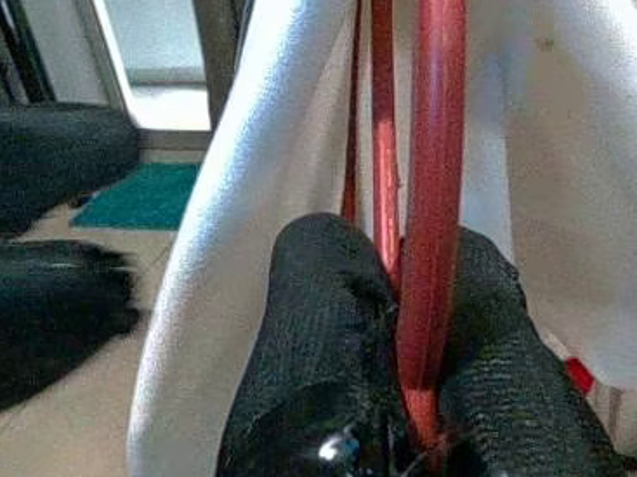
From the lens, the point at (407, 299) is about 6.6 cm away.
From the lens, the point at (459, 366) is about 6.5 cm away.
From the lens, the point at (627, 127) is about 13.0 cm away.
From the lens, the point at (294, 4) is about 9.9 cm away.
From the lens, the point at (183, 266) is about 11.7 cm away.
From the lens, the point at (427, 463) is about 6.3 cm away.
